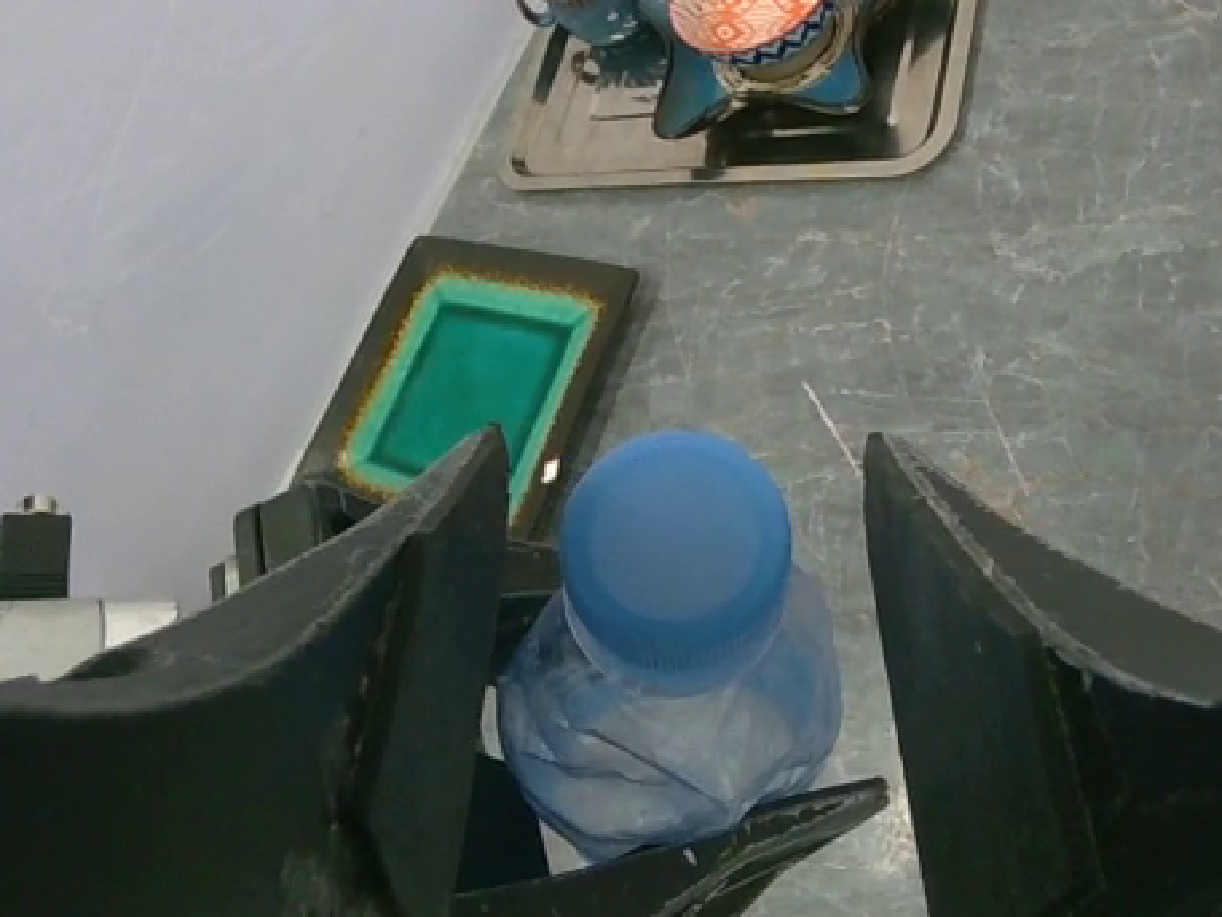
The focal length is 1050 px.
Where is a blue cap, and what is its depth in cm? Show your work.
Location: (679, 551)
Opposite edges: (675, 433), (675, 693)
Size in pixels = 693 - 433 = 260 px
True size ≈ 3.7 cm
Distance from the camera = focal length × true size / size in pixels = 1050 × 3.7 / 260 = 14.9 cm
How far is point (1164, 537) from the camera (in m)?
0.482
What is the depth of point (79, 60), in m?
0.641
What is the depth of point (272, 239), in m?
0.776
